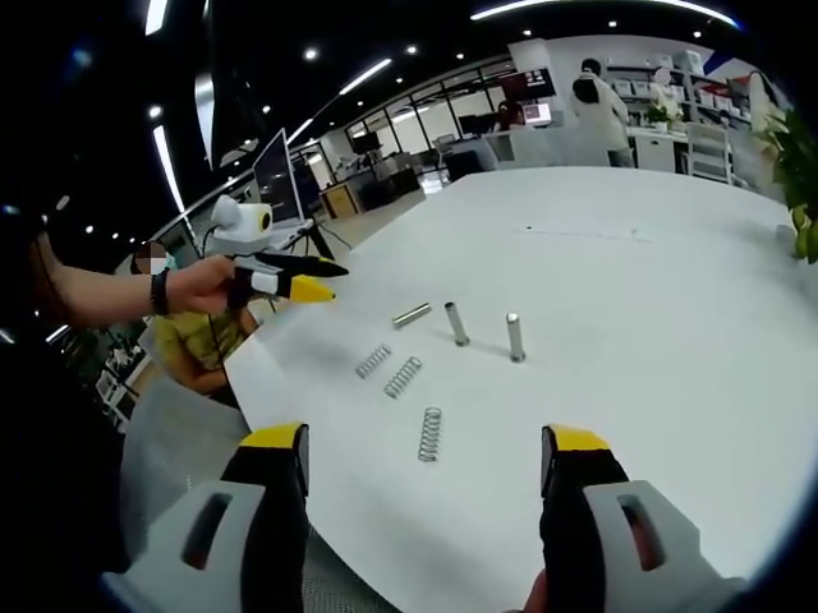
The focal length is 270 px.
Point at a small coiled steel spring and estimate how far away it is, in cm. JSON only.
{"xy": [376, 358], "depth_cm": 35.5}
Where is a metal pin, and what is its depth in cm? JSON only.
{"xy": [462, 339], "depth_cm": 31.4}
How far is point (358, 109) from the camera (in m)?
4.639
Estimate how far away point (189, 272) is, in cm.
25.0
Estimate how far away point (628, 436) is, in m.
0.160
